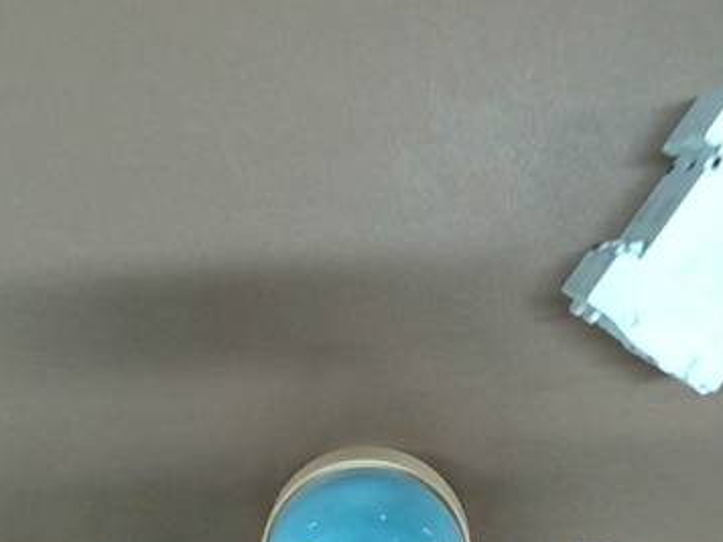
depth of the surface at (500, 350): 239 millimetres
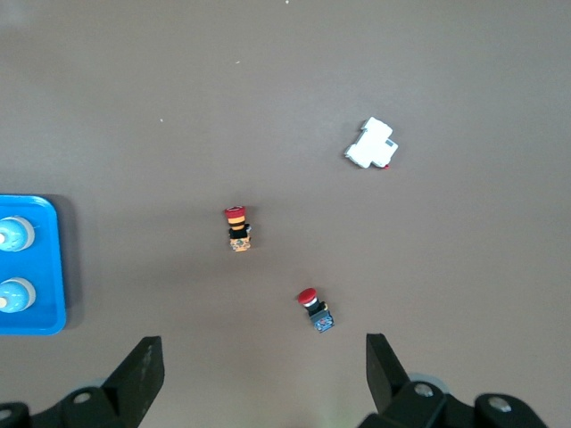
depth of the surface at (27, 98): 598 millimetres
